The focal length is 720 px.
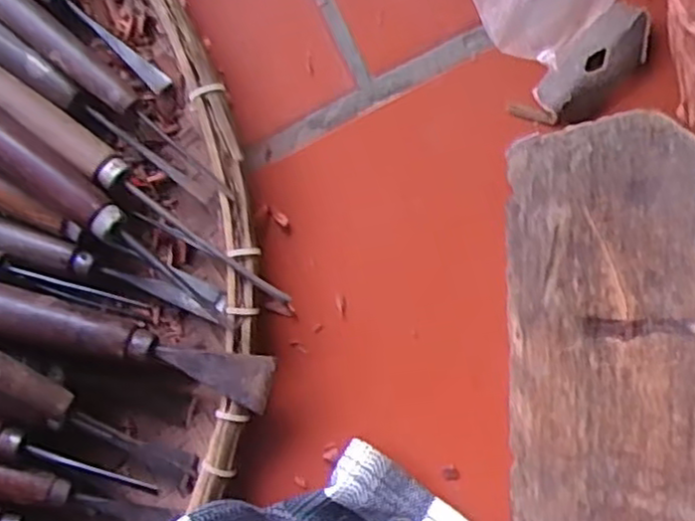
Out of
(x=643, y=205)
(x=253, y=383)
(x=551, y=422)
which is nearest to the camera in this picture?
(x=643, y=205)

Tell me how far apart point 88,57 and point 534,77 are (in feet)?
0.679

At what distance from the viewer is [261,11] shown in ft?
1.126

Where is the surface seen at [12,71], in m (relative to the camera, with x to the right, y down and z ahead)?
(-0.157, -0.089, 0.340)

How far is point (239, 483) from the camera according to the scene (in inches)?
13.48

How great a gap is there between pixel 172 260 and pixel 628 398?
0.211 m

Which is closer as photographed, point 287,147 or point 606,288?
point 606,288

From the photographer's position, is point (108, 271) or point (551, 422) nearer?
point (551, 422)

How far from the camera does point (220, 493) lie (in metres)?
0.335

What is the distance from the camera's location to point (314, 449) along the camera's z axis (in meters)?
0.352

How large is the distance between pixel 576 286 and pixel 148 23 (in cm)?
23.0

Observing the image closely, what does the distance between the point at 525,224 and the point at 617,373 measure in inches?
3.17

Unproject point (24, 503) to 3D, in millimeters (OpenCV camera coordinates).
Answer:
(-151, 113, 338)

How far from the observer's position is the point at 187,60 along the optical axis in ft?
1.082

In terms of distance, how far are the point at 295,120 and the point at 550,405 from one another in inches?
6.81

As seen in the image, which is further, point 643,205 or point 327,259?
point 327,259

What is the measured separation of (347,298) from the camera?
34.8cm

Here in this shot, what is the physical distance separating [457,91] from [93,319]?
195 millimetres

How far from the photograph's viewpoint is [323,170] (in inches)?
13.63

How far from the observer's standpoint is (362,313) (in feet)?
1.145

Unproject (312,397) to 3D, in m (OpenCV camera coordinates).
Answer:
(-0.017, 0.066, 0.352)

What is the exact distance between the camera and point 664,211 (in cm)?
24.1

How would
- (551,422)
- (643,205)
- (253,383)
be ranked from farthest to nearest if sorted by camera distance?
(253,383), (551,422), (643,205)
